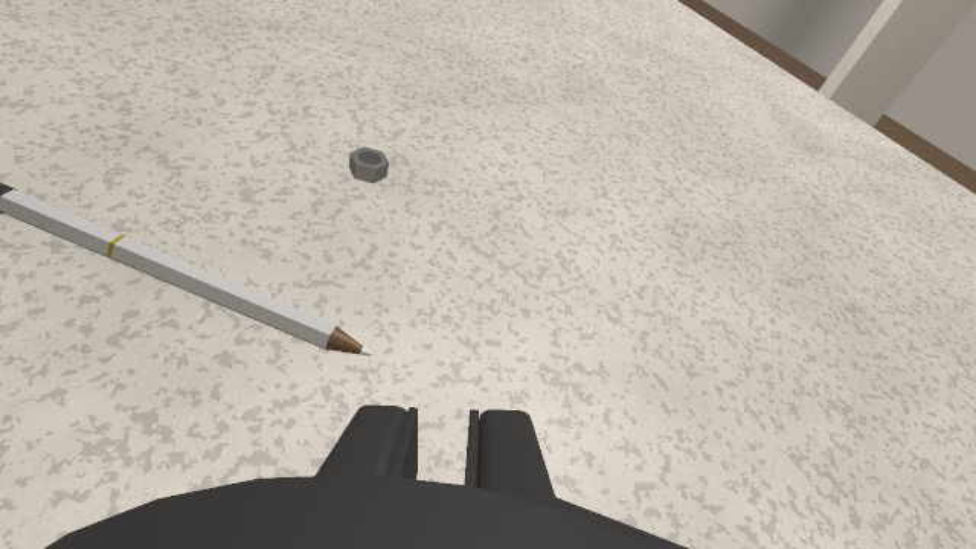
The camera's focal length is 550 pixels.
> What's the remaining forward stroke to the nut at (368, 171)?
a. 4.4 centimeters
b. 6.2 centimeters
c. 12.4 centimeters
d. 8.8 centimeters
c. 12.4 centimeters
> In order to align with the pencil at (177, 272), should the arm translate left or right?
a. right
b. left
b. left
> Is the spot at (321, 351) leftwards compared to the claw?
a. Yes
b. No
a. Yes
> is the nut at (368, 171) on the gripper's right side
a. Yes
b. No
b. No
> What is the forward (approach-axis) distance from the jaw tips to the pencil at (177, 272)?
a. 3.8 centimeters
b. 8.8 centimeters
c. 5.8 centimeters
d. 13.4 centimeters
c. 5.8 centimeters
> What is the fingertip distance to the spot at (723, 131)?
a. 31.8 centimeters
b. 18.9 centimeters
a. 31.8 centimeters
